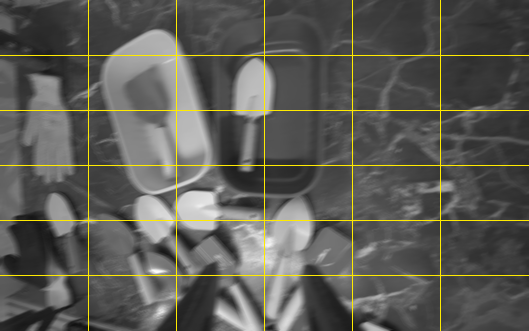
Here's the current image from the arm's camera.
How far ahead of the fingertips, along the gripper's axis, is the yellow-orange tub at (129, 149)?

25.5 centimetres

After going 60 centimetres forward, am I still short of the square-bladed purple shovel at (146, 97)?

No

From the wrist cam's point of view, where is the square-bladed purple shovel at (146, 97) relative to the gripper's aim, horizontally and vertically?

Left: 22.6 centimetres / up: 3.7 centimetres

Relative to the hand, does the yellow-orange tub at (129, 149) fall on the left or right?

Left

